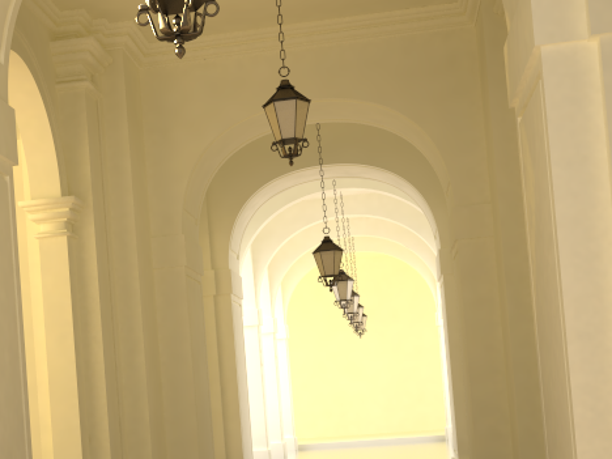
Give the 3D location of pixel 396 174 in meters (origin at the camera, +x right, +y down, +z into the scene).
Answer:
(1.51, -0.90, 19.92)

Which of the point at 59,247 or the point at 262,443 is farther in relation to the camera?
the point at 262,443

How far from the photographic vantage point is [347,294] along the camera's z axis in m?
23.0

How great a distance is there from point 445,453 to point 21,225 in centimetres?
1358

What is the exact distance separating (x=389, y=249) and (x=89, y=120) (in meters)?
23.2

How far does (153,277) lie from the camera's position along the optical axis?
15.4 m

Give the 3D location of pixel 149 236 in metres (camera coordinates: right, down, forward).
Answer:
(-2.11, 0.09, 15.40)

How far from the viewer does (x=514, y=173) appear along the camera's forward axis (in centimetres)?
1424

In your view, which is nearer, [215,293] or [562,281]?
[562,281]

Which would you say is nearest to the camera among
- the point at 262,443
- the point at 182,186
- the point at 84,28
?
the point at 84,28

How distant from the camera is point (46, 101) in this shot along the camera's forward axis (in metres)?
13.3

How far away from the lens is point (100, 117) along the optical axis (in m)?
14.5

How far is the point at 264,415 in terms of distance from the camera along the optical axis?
2853 cm

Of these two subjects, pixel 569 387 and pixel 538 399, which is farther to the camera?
pixel 538 399

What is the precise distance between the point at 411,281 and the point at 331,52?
26.7 m

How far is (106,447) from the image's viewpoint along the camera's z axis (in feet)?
43.9

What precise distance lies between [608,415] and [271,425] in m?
26.3

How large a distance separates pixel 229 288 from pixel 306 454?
14382mm

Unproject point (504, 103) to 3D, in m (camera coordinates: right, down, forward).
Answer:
(2.35, -1.47, 14.37)

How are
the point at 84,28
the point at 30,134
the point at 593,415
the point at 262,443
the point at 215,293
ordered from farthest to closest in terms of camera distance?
the point at 262,443 → the point at 215,293 → the point at 84,28 → the point at 30,134 → the point at 593,415

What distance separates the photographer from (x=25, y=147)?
13.3 m

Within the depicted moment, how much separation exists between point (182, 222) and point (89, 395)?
307 centimetres

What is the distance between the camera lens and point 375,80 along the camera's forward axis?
15.6 meters
